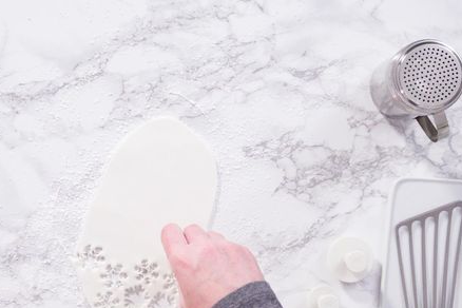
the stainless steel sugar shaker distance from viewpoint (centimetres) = 96.6
